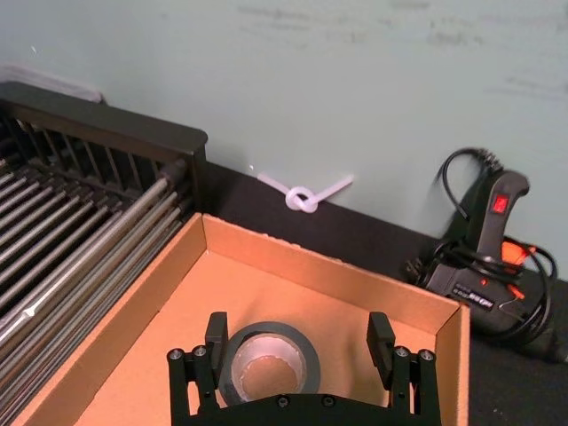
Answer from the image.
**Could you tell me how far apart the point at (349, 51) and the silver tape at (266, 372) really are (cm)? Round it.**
approx 23 cm

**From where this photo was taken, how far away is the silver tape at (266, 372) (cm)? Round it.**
23 cm, roughly.

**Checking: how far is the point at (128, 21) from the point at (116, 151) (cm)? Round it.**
They're about 13 cm apart.

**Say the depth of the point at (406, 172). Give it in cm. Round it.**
Close to 29 cm.

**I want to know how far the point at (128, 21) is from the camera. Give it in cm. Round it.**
32 cm, roughly.

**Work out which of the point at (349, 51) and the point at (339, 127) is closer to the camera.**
The point at (349, 51) is nearer the lens.

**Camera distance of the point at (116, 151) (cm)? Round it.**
It's 29 cm away.

